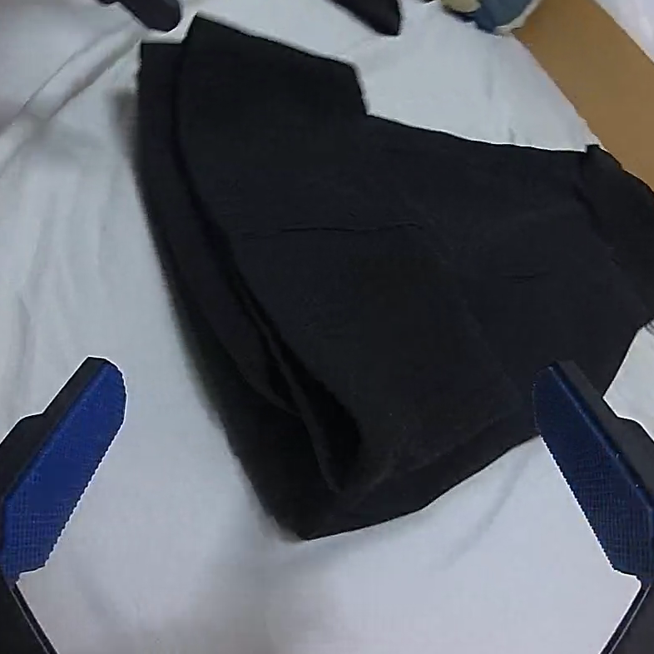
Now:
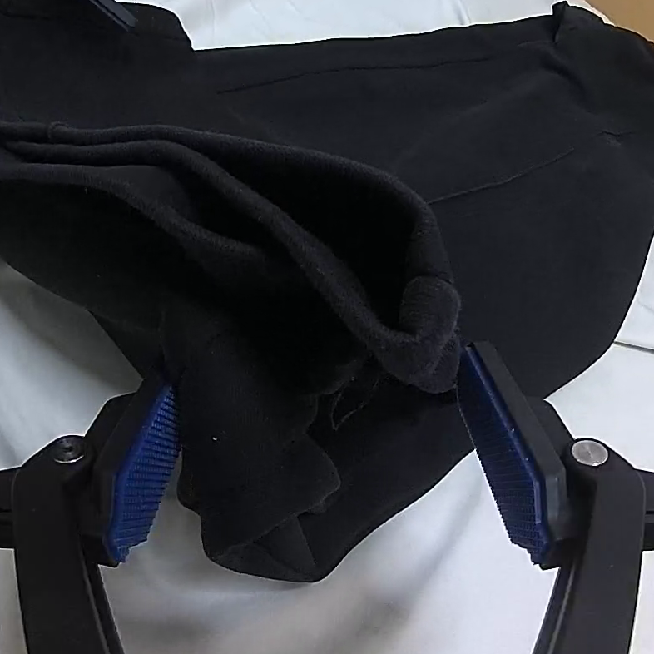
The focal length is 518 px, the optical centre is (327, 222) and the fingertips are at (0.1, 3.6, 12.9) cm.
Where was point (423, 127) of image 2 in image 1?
[493, 223]
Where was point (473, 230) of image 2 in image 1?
[523, 306]
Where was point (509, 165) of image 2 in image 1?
[546, 267]
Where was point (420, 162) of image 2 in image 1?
[490, 244]
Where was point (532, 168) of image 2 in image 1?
[560, 273]
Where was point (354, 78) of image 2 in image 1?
[454, 168]
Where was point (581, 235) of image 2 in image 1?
[587, 328]
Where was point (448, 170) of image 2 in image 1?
[507, 255]
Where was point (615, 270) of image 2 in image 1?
[607, 359]
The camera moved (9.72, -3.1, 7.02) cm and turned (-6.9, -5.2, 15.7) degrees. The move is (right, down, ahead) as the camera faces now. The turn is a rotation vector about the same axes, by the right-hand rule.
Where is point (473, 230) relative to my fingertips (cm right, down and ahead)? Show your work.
In image 1: (523, 306)
Lens distortion: too large to triangulate
Depth ≈ 25.4 cm
Right of the camera ≈ 7.4 cm
Down from the camera ≈ 0.4 cm
Offset = (right, down, depth) - fingertips = (7.4, 0.4, 25.4) - (0.1, 3.6, 12.9) = (7.3, -3.2, 12.5) cm
Between the fingers? no
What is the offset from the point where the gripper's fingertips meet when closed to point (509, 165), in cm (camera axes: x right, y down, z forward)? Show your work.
In image 1: (546, 267)
Lens distortion: too large to triangulate
Depth ≈ 30.0 cm
Right of the camera ≈ 11.1 cm
Down from the camera ≈ -3.5 cm
Offset = (right, down, depth) - fingertips = (11.1, -3.5, 30.0) - (0.1, 3.6, 12.9) = (11.0, -7.1, 17.1) cm
Between the fingers? no
